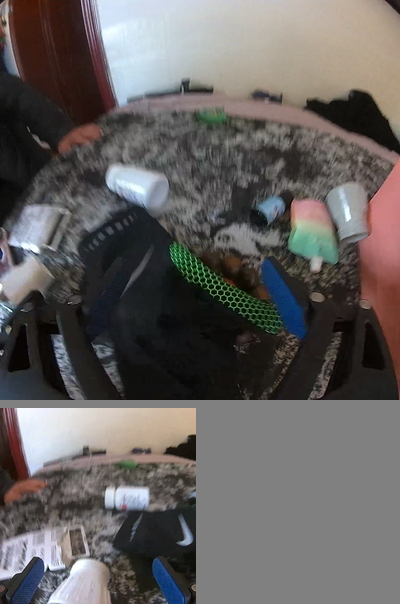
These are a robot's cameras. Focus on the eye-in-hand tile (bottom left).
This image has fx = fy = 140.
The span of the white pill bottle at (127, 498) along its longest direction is 0.08 m.
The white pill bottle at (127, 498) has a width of 0.04 m.
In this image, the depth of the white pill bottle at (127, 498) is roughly 0.24 m.
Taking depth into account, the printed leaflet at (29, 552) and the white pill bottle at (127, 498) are 0.18 m apart.
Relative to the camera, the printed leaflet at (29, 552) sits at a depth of 0.18 m.
